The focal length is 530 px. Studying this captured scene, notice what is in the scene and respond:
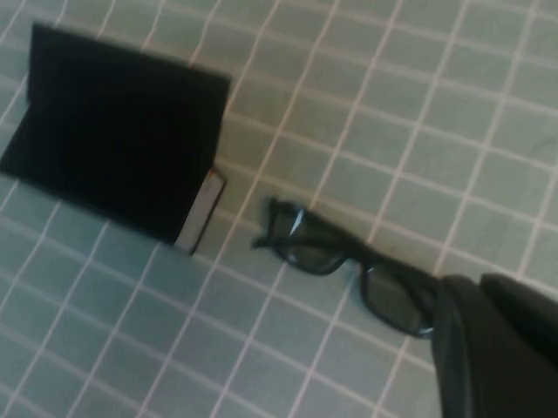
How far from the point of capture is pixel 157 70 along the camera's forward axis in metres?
0.384

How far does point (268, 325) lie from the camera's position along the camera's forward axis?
0.374 metres

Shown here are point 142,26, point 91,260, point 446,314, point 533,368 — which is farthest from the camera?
point 142,26

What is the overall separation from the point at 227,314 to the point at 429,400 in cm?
14.7

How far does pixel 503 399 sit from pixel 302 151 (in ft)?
1.142

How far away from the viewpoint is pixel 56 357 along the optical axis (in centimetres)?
40.0

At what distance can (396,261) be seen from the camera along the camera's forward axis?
0.368 metres

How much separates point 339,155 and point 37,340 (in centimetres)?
27.0

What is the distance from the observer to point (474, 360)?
0.084 meters

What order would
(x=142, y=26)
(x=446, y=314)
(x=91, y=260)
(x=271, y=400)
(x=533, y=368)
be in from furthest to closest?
(x=142, y=26), (x=91, y=260), (x=271, y=400), (x=446, y=314), (x=533, y=368)

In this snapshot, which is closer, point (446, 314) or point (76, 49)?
point (446, 314)

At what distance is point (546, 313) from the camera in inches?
3.81

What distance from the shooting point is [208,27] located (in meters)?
0.468

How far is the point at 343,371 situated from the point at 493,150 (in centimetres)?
18.9

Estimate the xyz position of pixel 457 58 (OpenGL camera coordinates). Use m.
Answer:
(0.139, 0.125, -0.411)

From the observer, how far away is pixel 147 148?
394 mm

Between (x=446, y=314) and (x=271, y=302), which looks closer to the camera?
(x=446, y=314)

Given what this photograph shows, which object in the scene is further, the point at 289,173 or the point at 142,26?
the point at 142,26

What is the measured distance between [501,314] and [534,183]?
305 millimetres

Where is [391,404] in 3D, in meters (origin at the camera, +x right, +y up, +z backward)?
(0.073, -0.119, -0.342)

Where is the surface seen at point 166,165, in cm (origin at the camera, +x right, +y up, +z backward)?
(-8.2, 4.0, -39.2)

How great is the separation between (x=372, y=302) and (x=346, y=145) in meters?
0.122

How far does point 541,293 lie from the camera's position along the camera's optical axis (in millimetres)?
344
